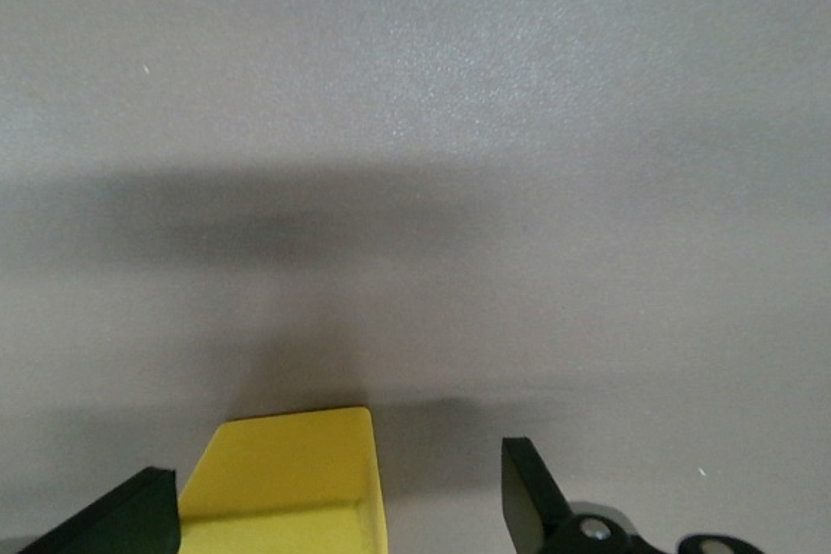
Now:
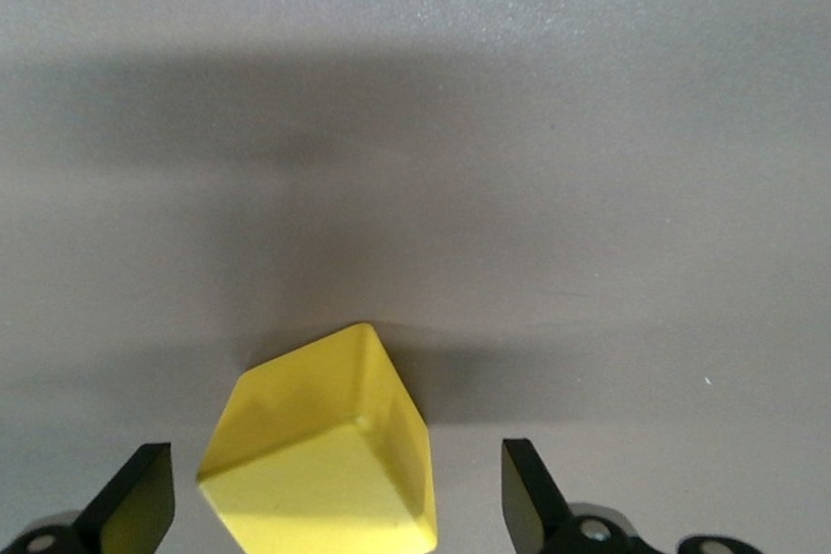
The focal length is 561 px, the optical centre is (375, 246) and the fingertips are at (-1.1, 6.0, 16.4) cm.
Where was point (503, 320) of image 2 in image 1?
[488, 402]
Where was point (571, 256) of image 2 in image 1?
[553, 350]
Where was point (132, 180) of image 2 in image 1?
[124, 291]
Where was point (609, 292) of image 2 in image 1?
[592, 381]
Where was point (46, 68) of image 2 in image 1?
[48, 190]
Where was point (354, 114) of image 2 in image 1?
[337, 223]
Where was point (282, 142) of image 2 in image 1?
[270, 251]
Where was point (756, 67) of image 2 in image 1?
[704, 168]
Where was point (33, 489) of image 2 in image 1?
out of view
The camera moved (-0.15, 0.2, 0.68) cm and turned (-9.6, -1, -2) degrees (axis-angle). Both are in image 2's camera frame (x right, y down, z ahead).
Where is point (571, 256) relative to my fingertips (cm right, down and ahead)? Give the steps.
In image 1: (553, 350)
Lens distortion: small
Without the rotation = (553, 350) rotated by (9.6, 1, 2) degrees = (559, 261)
Parallax in x = 559 - 571 = -12 px
Pixels from centre = 559 - 375 = 184 px
Depth = (focal length * move right - pixels from centre * move ahead) / parallax = (561 * (-0.15) - 184 * 0.68) / (-12) = (-84.15 - 125.12) / (-12) = -209.27 / (-12) = 17.4 cm
Right of the camera = (x - centre x) * depth / focal length = (571 - 375) * 17.4 / 561 = 6.1 cm
Down from the camera = (y - centre y) * depth / focal length = (256 - 246) * 17.4 / 561 = 0.3 cm
From the fingertips = (right, down, depth) - fingertips = (6.1, 0.3, 17.4) - (-1.1, 6.0, 16.4) = (7.2, -5.7, 1.0) cm
Would closing now pinch that exact spot? no
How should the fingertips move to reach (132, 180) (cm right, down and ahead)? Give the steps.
In image 1: (124, 291)
Lens distortion: small
Without the rotation = (124, 291) rotated by (9.6, 1, 2) degrees = (135, 188)
Parallax in y = 188 - 180 = 8 px, too small to triangulate
Depth by eye ≈ 16.5 cm
Right of the camera = (x - centre x) * depth / focal length = (132 - 375) * 16.5 / 561 = -7.1 cm
Down from the camera = (y - centre y) * depth / focal length = (180 - 246) * 16.5 / 561 = -1.9 cm
From the fingertips = (right, down, depth) - fingertips = (-7.1, -1.9, 16.5) - (-1.1, 6.0, 16.4) = (-6.0, -7.9, 0.1) cm
Would closing now pinch that exact spot? no
